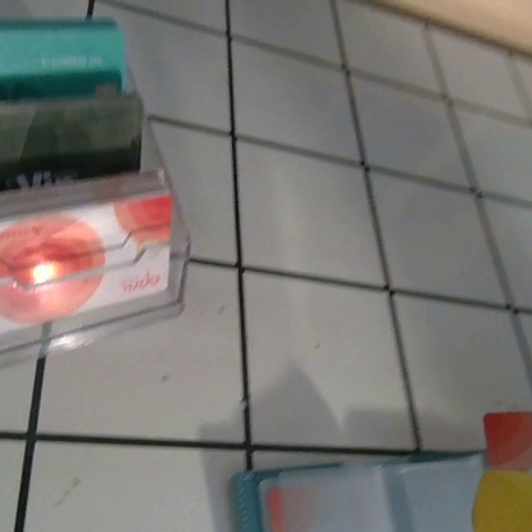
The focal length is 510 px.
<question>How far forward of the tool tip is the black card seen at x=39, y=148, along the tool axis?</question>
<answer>0.151 m</answer>
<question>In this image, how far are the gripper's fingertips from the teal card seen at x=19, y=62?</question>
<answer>0.201 m</answer>
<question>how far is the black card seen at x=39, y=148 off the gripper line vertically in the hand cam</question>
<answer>up: 0.039 m</answer>
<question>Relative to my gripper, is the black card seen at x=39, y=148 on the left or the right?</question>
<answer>left</answer>
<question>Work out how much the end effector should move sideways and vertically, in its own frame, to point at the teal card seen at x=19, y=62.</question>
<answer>left: 0.085 m and up: 0.072 m</answer>
